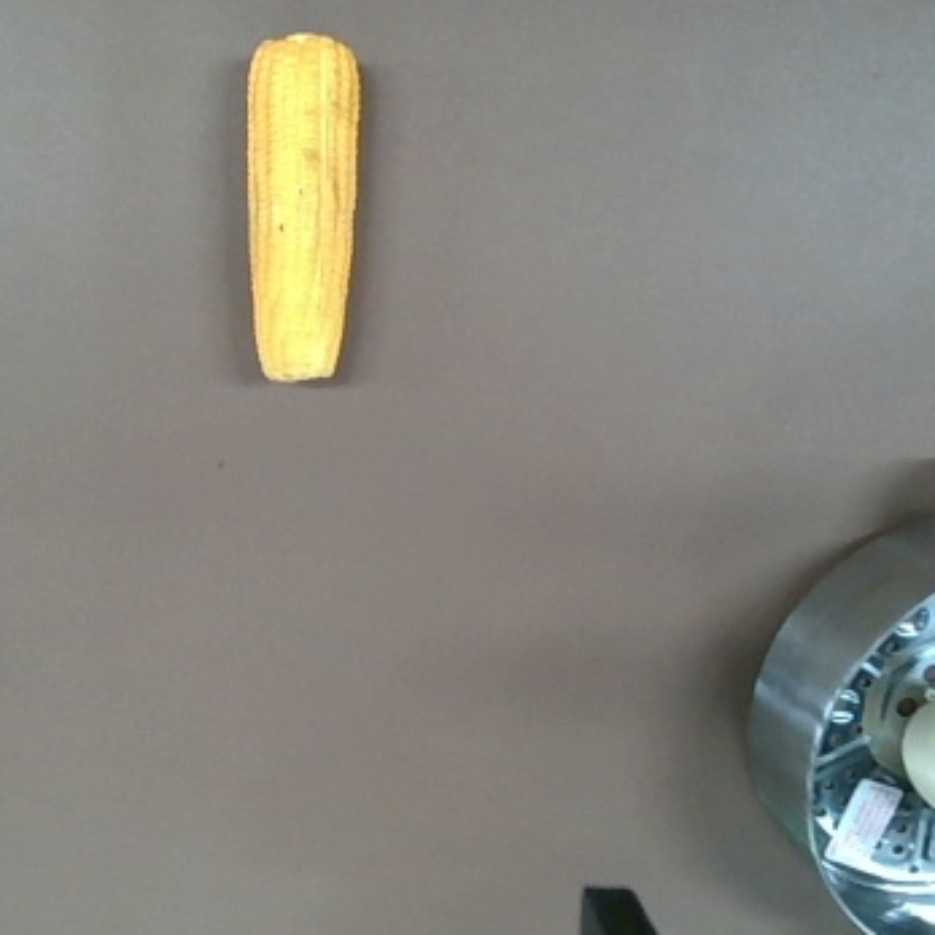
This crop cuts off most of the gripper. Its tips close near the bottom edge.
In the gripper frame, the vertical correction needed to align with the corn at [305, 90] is 22 cm up.
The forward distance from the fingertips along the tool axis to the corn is 33 cm.
